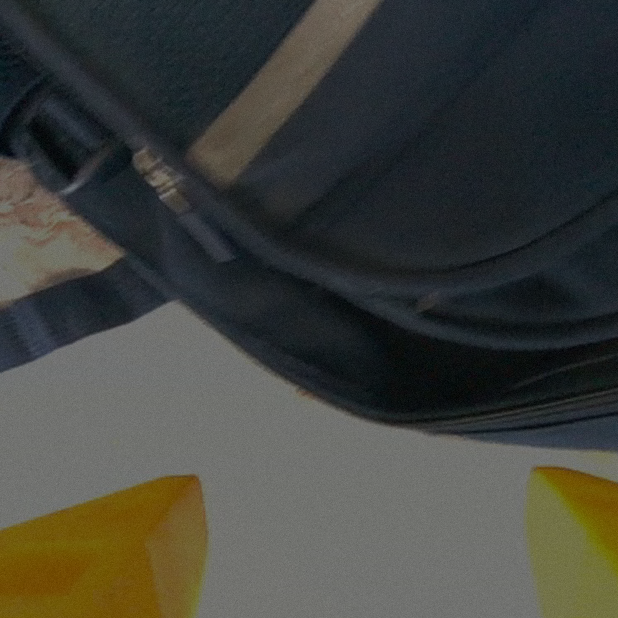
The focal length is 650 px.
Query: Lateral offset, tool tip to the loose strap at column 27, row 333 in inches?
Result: 5.3 inches left
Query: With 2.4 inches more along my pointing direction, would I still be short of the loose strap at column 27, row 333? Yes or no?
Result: yes
